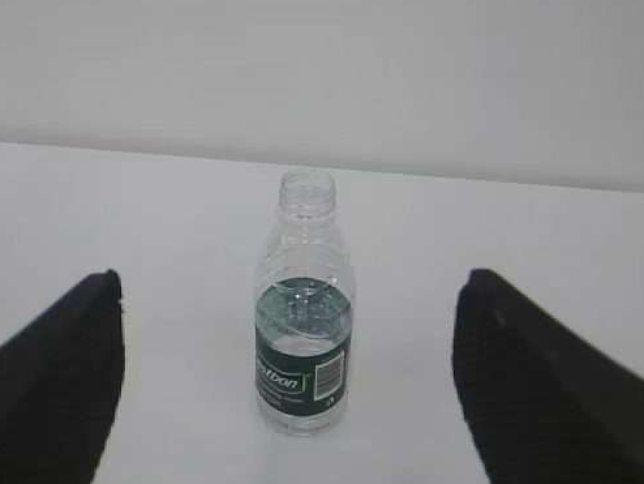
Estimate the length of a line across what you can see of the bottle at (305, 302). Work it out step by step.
Physical size ≈ 5.3 cm
Edge pixels: (256, 299), (352, 305)
Size in the image = √((352 - 256)² + (305 - 299)²) = 96 px
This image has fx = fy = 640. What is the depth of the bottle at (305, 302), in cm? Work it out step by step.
Distance = focal length · physical size / size in the image = 640 · 5.3 / 96 = 35.3 cm
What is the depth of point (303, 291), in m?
0.339
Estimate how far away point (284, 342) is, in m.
0.351
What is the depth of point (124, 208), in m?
0.593
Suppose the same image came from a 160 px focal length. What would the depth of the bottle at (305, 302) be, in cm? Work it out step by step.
Distance = focal length · physical size / size in the image = 160 · 5.3 / 96 = 8.8 cm
